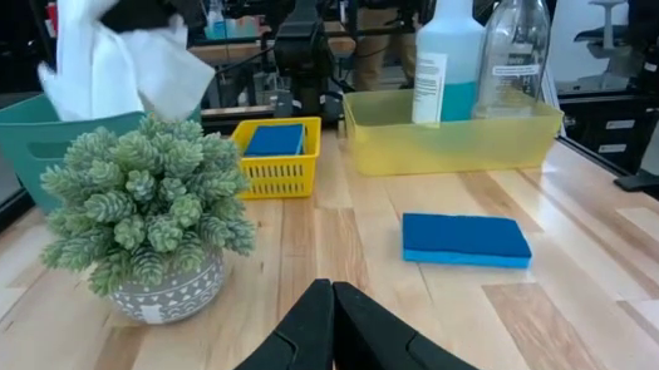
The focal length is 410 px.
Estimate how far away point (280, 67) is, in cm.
67.6
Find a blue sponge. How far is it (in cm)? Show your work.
Position in the image: (455, 240)
Edge pixels: (403, 236), (527, 243)
Span in the image = sqrt((527 - 403)^2 + (243 - 236)^2) = 124 px
True span ≈ 10.5 cm
Depth = focal length * true span / span in the image = 410 * 10.5 / 124 = 34.7 cm
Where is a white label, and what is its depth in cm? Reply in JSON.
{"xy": [429, 68], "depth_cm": 54.5}
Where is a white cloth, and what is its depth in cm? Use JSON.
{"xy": [132, 70], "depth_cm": 44.0}
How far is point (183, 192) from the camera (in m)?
0.267
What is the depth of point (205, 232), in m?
0.272
